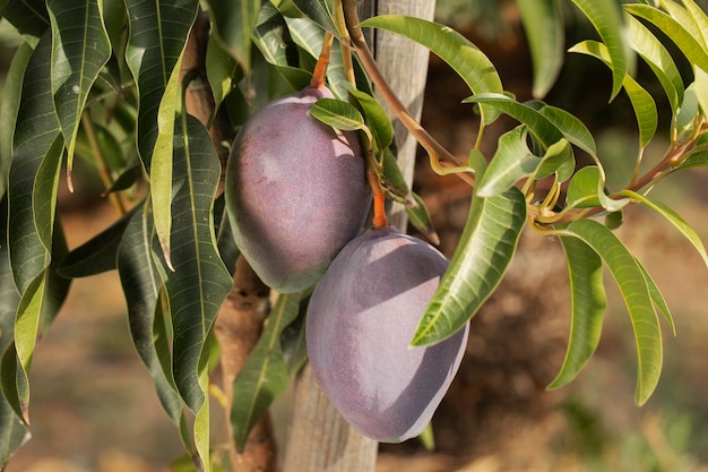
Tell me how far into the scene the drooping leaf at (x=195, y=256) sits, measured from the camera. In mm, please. 648
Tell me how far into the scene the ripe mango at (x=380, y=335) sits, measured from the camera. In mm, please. 624
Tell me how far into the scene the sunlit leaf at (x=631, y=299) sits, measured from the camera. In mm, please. 613
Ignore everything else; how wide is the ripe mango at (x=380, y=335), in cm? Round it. 8
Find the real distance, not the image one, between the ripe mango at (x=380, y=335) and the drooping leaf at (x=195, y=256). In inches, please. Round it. 4
